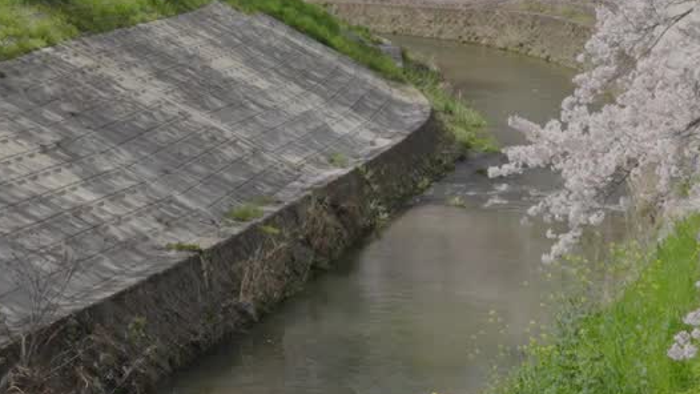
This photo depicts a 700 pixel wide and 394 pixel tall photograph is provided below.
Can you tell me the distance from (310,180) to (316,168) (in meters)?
0.86

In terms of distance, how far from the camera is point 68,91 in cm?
2175

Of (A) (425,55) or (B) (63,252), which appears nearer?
(B) (63,252)

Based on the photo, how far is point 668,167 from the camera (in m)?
9.87

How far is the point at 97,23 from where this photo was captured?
25.0 metres

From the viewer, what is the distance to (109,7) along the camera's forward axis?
25974 mm

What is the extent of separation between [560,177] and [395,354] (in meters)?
8.96

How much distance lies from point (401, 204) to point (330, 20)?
9.43 metres

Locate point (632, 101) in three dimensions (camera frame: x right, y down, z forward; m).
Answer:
(1.83, -0.61, 10.33)

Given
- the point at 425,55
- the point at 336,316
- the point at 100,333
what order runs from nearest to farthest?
the point at 100,333 < the point at 336,316 < the point at 425,55

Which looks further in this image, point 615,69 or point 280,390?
point 280,390

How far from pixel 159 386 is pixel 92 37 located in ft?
30.3

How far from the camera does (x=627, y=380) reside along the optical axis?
1295 cm

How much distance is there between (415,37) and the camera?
142 feet

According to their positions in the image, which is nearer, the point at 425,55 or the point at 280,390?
the point at 280,390

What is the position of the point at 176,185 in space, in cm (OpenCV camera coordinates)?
(-219, -15, 2029)

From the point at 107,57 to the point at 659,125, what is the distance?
15012mm

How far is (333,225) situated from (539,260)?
9.13 feet

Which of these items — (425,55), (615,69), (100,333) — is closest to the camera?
(615,69)

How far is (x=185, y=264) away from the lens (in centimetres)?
1779

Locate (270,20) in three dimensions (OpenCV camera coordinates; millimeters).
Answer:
(-1514, -3371, 30545)

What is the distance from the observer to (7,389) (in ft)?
46.6

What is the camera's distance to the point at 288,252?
65.4 ft
